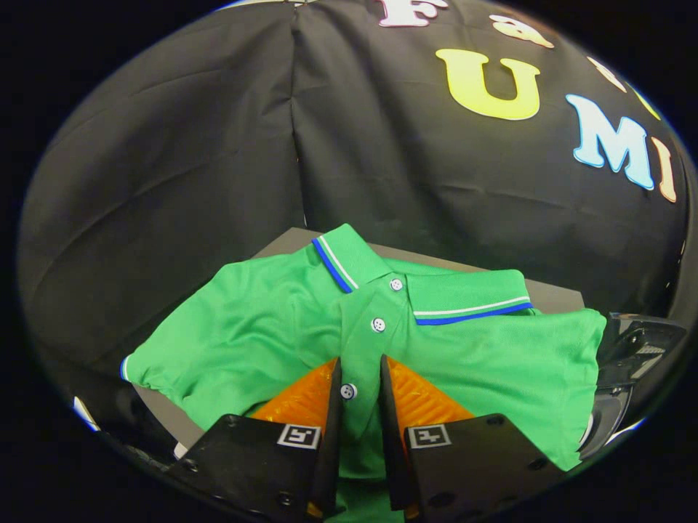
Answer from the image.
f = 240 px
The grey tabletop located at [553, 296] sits 171 millimeters from the camera.
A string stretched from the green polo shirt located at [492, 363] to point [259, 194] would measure 677 millimeters.
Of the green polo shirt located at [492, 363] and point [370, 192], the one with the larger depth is point [370, 192].
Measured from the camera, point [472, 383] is 110 millimeters away.
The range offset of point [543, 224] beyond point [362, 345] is 404 millimeters.
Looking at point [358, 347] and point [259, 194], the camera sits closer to point [358, 347].
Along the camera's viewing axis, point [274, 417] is 75 millimeters out.
